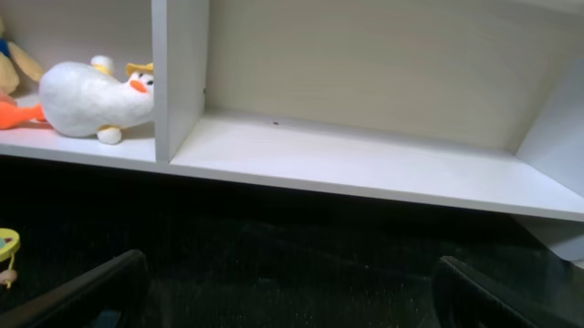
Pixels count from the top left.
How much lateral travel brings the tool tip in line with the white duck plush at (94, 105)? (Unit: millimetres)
left 198 mm

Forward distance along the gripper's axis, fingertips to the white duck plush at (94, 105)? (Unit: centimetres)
around 21.0 cm

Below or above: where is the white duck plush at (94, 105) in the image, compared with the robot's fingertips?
above

